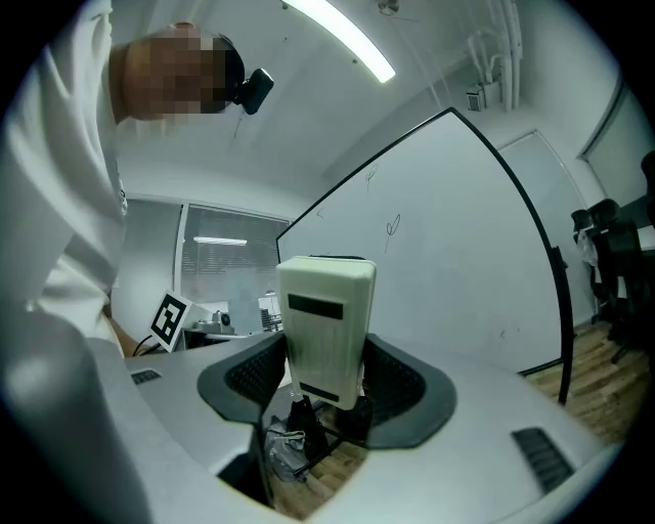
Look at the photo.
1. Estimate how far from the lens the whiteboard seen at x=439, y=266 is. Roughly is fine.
About 0.41m.
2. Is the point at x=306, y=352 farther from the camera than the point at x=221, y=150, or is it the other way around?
The point at x=221, y=150.
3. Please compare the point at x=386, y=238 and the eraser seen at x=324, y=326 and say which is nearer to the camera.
The eraser seen at x=324, y=326.
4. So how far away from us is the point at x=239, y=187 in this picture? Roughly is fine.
About 1.71m.
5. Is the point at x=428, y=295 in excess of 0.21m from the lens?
Yes.
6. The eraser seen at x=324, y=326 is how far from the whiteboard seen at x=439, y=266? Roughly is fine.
About 0.47m.
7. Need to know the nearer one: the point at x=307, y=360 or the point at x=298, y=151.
The point at x=307, y=360.
